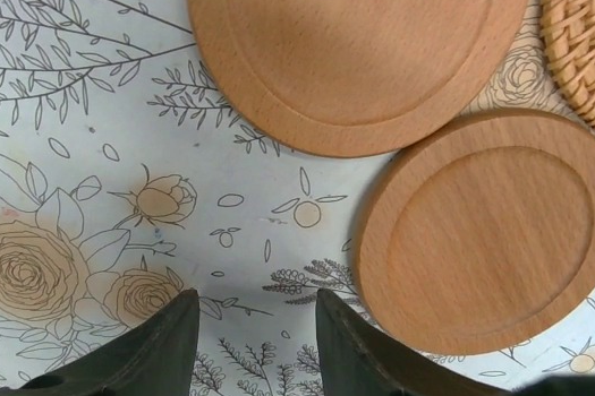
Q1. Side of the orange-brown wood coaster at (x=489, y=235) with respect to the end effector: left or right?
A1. right

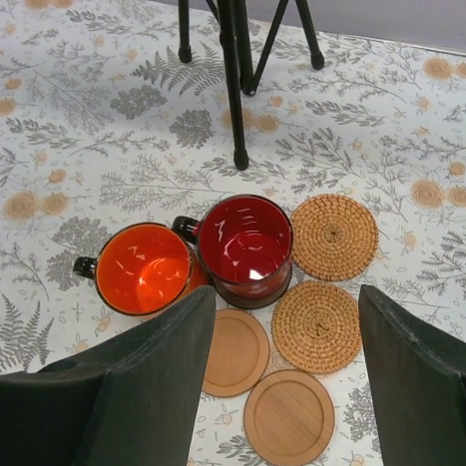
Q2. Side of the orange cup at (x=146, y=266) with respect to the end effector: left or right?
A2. left

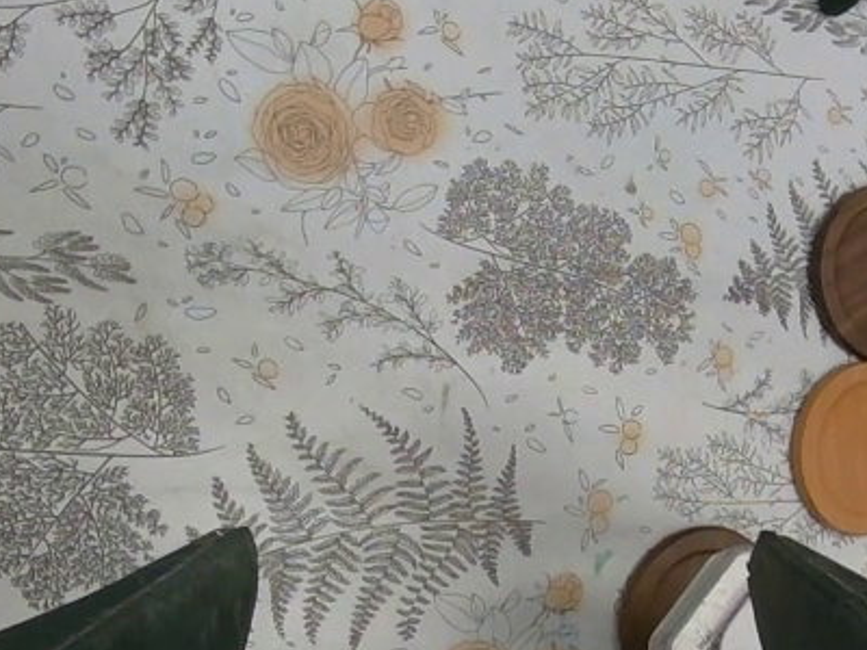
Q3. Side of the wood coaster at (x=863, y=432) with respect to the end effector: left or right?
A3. right

